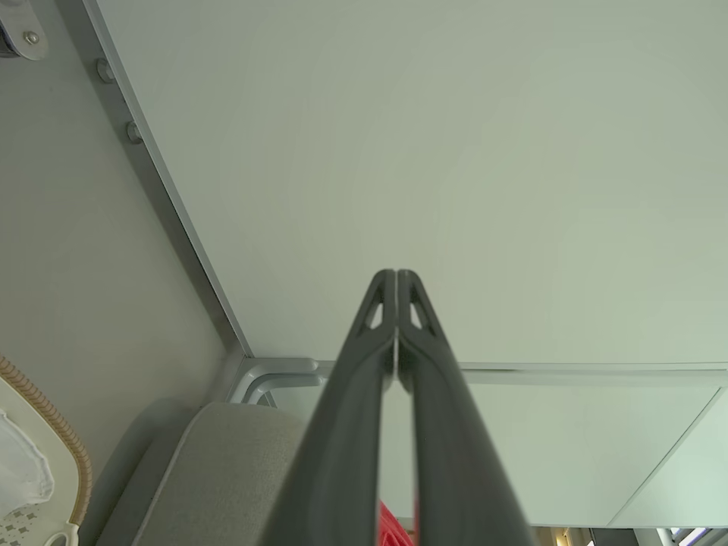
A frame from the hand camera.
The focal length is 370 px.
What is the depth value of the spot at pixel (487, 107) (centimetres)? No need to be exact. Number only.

50

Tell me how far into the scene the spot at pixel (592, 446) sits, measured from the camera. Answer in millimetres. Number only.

947

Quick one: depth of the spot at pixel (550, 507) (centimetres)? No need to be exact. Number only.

120

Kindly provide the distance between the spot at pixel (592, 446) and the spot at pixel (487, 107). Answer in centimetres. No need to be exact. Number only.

94

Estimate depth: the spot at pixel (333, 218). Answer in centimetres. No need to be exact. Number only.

65

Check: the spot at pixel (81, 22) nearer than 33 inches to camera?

yes

